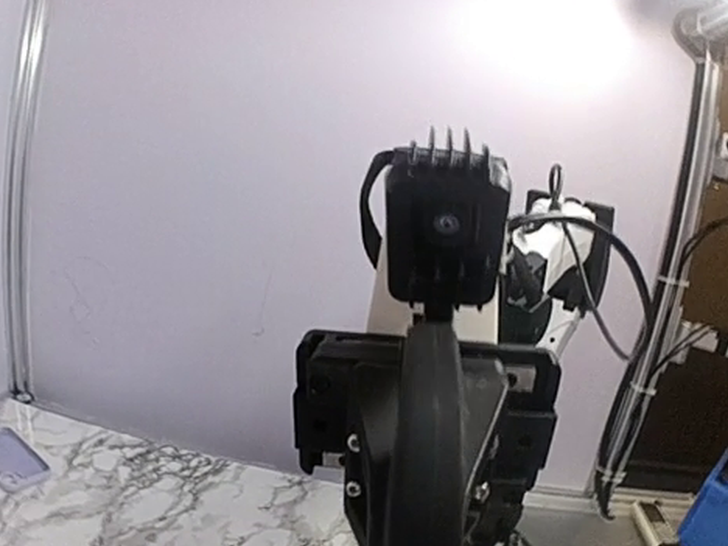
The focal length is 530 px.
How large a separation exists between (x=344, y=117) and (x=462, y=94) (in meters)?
0.162

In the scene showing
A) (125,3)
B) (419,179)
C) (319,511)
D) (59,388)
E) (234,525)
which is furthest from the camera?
(59,388)

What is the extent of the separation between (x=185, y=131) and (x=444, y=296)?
0.649 metres

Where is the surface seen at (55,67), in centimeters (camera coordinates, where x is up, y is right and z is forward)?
(34.7, -49.9, 71.6)

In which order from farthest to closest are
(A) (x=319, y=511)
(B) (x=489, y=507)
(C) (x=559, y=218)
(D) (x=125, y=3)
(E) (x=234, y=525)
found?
1. (D) (x=125, y=3)
2. (A) (x=319, y=511)
3. (E) (x=234, y=525)
4. (C) (x=559, y=218)
5. (B) (x=489, y=507)

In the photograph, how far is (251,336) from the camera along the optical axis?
754mm

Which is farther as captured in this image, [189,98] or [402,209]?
[189,98]

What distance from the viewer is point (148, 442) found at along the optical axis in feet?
2.310

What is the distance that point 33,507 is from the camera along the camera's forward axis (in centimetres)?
50.1

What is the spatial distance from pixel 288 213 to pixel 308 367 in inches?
21.77

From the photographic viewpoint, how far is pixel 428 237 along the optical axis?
0.157 metres

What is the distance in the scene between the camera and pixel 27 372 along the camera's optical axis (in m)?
0.806

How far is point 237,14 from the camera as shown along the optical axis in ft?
2.231

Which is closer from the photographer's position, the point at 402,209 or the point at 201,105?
the point at 402,209

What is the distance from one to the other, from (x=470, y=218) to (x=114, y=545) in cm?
55.1

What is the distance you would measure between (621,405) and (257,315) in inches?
21.94

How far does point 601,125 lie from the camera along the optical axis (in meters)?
0.652

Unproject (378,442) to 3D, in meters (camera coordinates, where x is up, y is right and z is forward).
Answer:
(-0.050, 0.005, 0.150)

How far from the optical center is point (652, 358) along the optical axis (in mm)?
674

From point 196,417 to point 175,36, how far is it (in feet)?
1.934

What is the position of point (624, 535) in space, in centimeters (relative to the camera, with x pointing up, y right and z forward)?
(-37.2, 38.3, 63.1)

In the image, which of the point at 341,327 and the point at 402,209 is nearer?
the point at 402,209

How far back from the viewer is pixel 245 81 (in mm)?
695
